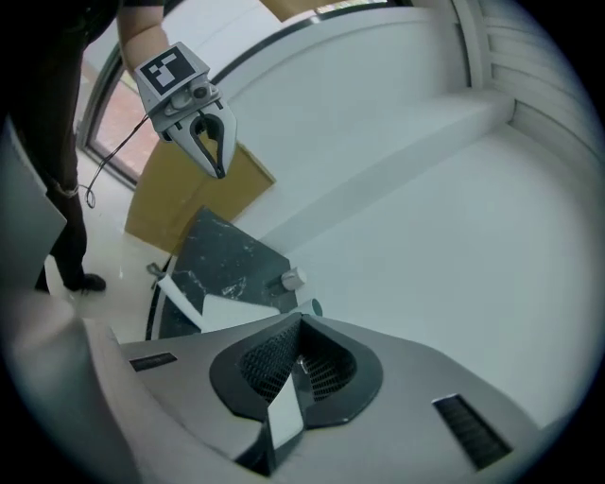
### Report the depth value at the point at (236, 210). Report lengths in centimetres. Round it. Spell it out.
ninety-six centimetres

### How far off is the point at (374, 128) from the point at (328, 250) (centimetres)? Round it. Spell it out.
eighty-one centimetres

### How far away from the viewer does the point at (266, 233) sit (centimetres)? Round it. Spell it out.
seventy-five centimetres

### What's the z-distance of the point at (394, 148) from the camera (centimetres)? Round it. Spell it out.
fifty-six centimetres

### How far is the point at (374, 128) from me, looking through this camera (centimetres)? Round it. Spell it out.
sixty-nine centimetres

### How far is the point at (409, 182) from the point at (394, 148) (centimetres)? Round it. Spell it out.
twenty-one centimetres

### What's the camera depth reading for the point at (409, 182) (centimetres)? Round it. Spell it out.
sixty-five centimetres

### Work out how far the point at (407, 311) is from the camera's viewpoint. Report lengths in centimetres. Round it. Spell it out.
forty-four centimetres

